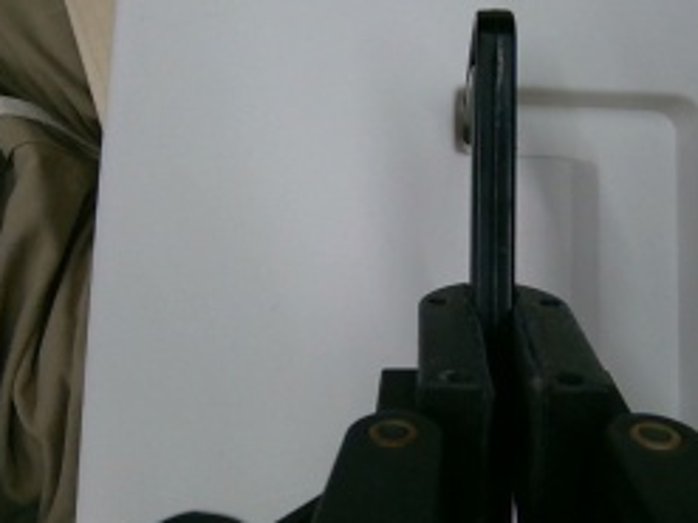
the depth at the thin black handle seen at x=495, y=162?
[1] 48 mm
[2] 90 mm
2
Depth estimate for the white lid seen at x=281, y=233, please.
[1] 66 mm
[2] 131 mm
2
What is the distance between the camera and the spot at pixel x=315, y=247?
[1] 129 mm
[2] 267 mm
1
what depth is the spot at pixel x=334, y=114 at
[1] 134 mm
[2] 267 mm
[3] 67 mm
1
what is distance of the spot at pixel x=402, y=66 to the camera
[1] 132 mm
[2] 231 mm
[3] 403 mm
1
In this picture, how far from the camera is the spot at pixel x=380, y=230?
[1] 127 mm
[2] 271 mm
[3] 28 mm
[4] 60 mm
1
